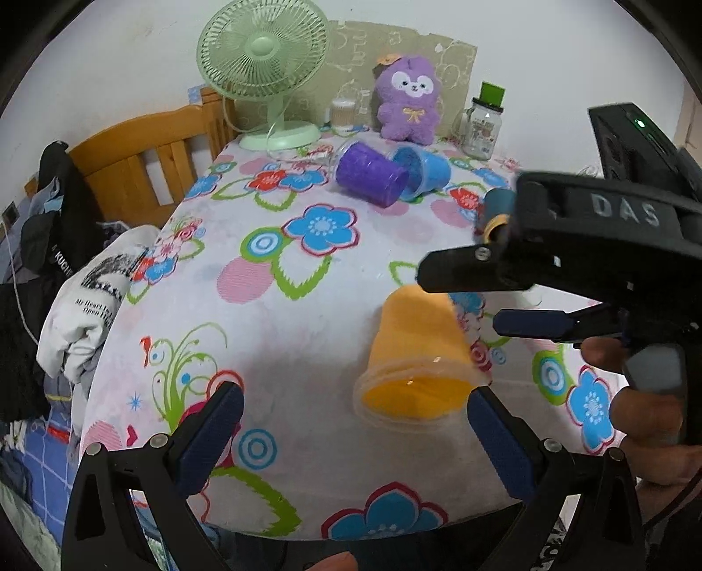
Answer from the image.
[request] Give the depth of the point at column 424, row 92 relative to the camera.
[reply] 41.7 cm
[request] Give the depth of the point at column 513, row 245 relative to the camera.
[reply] 6.9 cm
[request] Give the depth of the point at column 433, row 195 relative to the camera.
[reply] 35.2 cm
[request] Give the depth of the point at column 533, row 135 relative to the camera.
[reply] 53.8 cm
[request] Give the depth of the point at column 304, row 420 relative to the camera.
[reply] 16.7 cm
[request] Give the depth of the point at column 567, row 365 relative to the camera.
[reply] 19.9 cm
